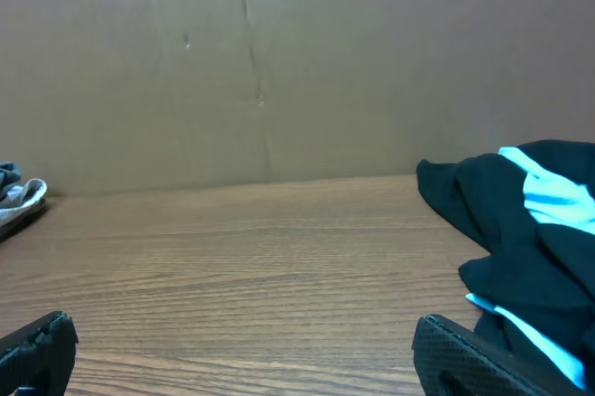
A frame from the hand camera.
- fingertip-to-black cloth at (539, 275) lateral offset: Right 25 centimetres.
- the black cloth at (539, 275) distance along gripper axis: 18 centimetres.
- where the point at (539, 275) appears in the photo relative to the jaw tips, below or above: Above.
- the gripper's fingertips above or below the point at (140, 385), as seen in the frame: Above.
